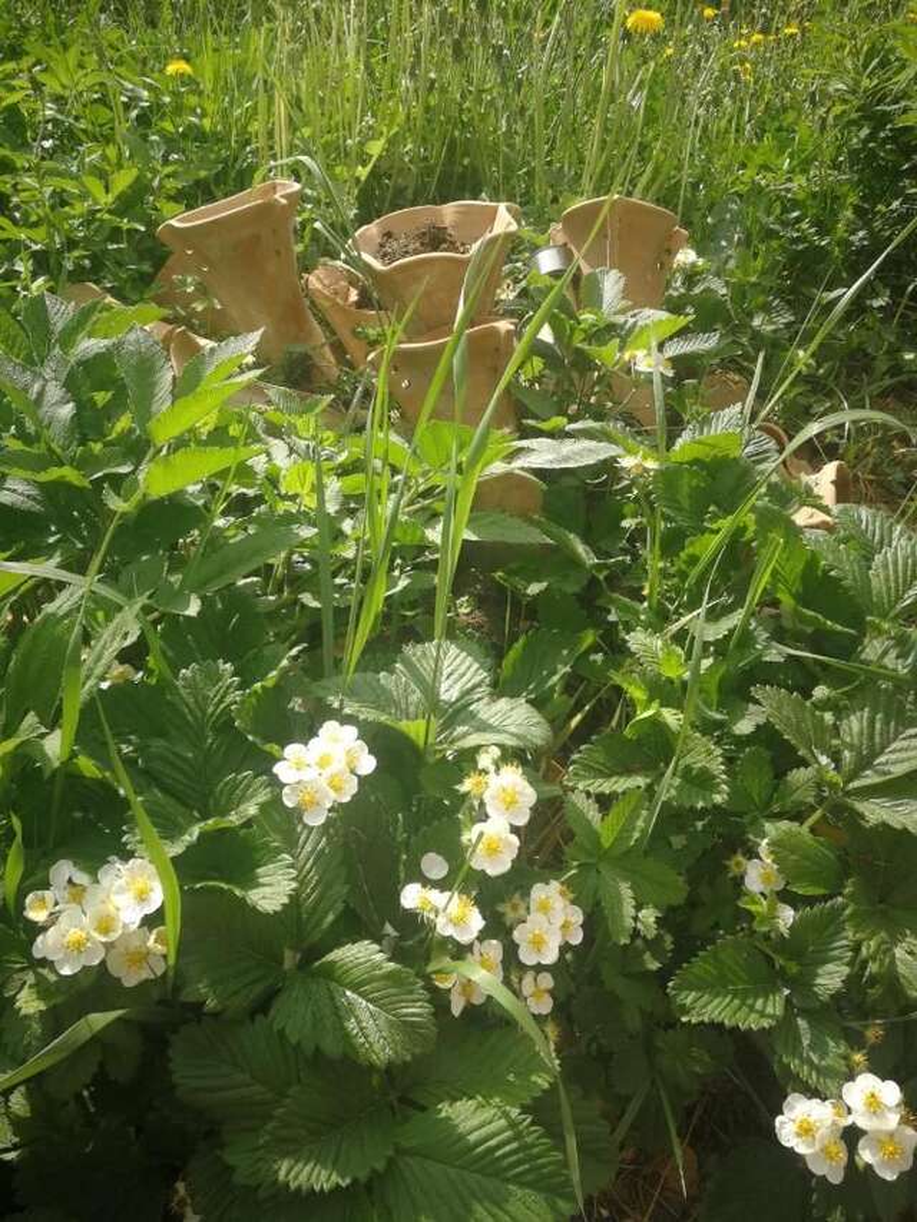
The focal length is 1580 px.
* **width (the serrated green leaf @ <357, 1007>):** 46mm.
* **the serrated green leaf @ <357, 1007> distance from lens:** 640mm.
